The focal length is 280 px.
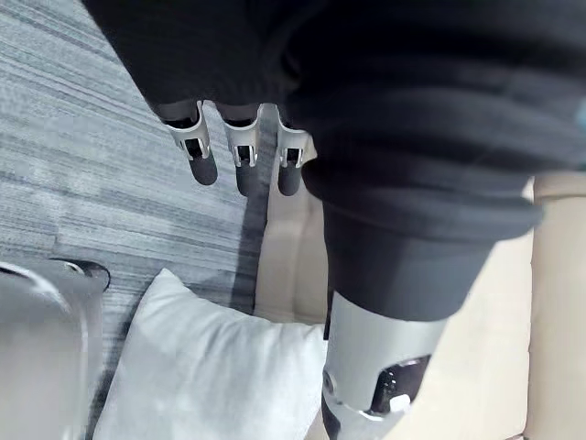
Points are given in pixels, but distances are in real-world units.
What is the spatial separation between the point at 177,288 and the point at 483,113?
1.766 ft

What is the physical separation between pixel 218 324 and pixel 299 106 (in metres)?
0.407

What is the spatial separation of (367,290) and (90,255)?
0.550 meters

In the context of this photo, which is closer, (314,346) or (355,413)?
(355,413)

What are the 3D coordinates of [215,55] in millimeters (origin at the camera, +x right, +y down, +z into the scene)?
(-21, -43, 69)

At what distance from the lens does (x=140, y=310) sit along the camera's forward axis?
0.469m

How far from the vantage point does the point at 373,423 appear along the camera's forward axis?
0.089 metres

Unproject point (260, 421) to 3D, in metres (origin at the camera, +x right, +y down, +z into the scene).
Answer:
(-0.044, 0.212, 0.305)

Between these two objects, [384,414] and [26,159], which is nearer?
[384,414]

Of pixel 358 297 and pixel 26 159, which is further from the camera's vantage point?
pixel 26 159

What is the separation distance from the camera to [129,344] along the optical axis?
44.1 centimetres

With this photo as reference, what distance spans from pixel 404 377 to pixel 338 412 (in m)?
0.030

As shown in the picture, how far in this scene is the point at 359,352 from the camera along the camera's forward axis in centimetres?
7.6

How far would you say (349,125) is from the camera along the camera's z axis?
0.056m

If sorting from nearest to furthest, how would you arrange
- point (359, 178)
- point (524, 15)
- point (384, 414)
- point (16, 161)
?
point (524, 15) < point (359, 178) < point (384, 414) < point (16, 161)

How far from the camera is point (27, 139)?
45.1 cm

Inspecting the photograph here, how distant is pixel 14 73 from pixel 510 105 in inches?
26.87

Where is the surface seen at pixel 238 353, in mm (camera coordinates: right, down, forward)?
(-80, 161, 359)

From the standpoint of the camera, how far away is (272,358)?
1.089 ft

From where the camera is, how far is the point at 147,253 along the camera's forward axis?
51.2 centimetres

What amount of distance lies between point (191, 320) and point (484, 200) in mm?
458

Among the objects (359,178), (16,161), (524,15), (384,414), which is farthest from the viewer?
(16,161)

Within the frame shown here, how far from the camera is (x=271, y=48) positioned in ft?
0.197
